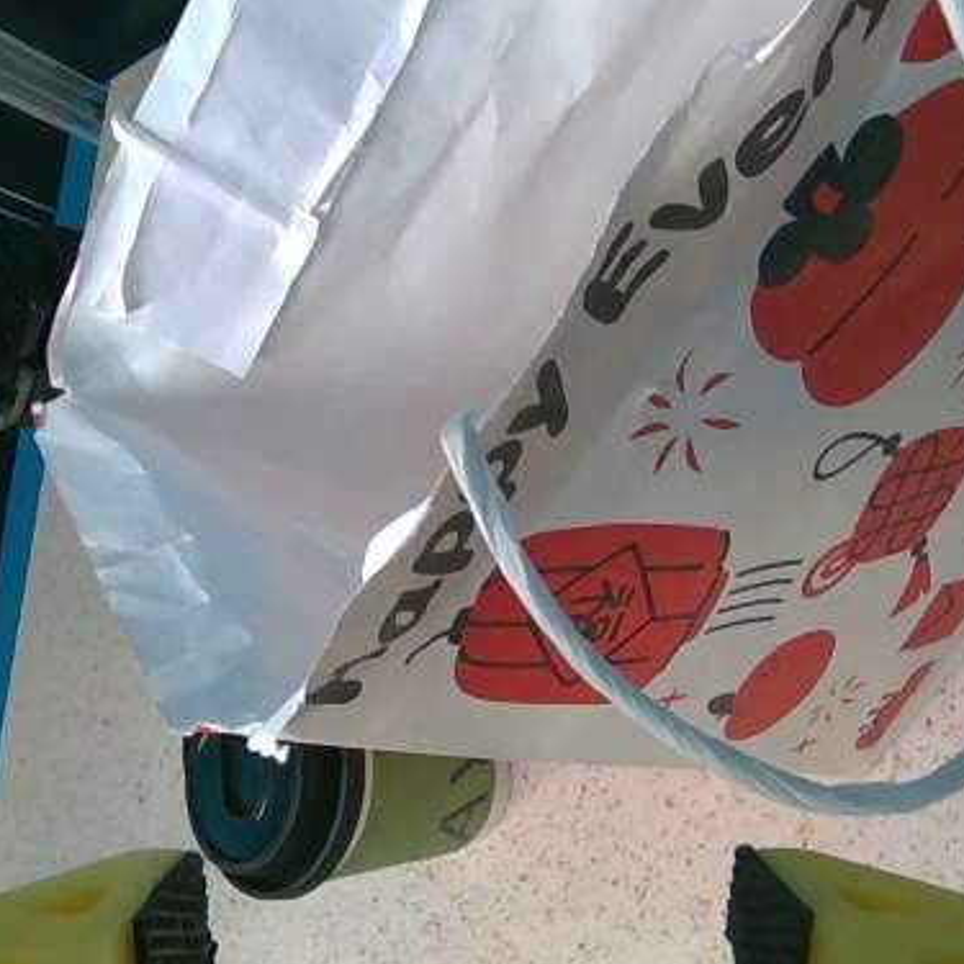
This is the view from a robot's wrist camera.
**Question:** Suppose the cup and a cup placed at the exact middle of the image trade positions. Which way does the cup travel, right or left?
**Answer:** right

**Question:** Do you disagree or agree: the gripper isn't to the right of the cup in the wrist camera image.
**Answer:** disagree

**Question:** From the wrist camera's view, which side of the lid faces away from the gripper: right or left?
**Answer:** left

